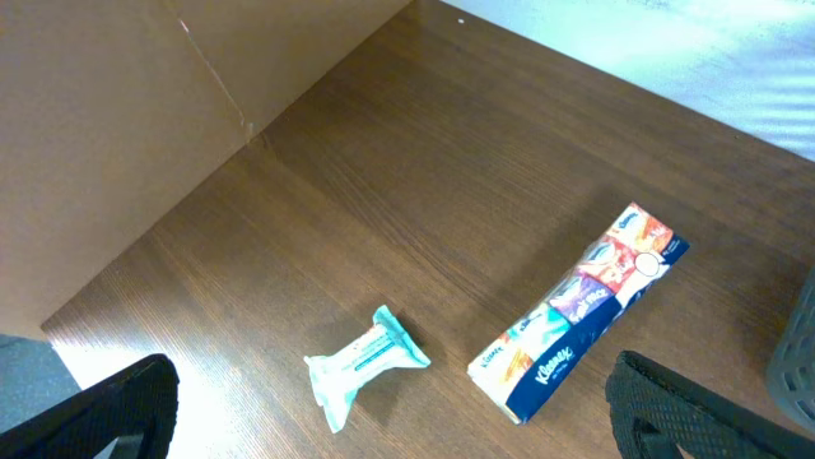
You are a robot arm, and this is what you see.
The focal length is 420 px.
How far to the left or right of where the gripper is pointing is the long Kleenex tissue pack at (518,369) (cm)?
Laterally, the long Kleenex tissue pack at (518,369) lies away from the gripper tips by 10.8 cm to the right.
How far across, left or right, is the teal wipes packet at (383,349) from the jaws (cm)?
The TCP must translate sideways to align with the teal wipes packet at (383,349), by 2.6 cm to the left.
Along the viewing direction, how far away is the teal wipes packet at (383,349) (cm)?
The depth of the teal wipes packet at (383,349) is 43.7 cm.
